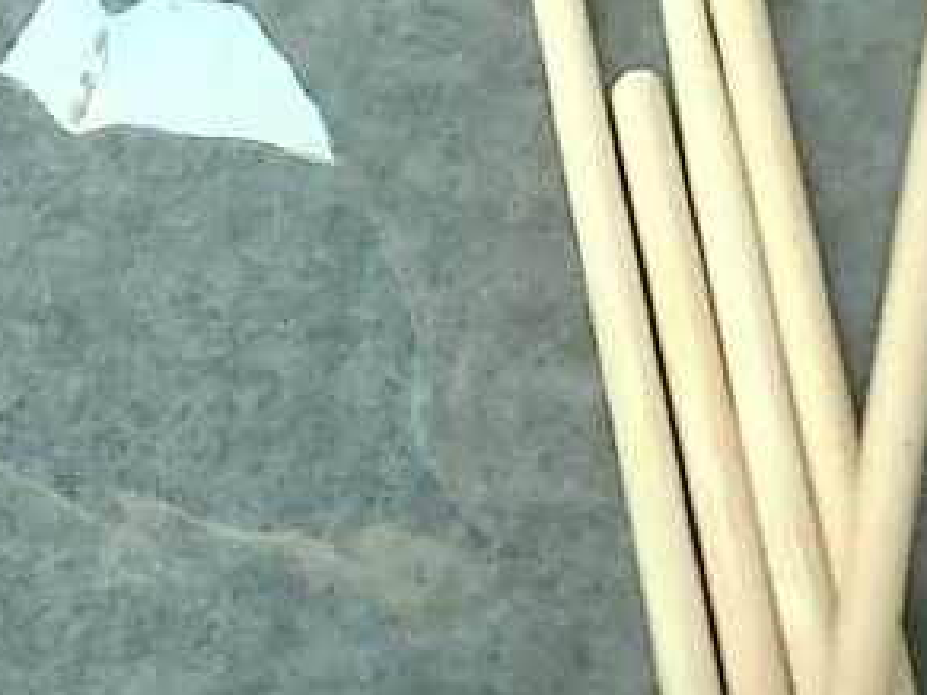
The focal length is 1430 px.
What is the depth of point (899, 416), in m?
0.144
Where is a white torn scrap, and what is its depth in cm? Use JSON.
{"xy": [176, 68], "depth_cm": 17.6}
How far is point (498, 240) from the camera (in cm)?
16.2
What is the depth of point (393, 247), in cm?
16.5
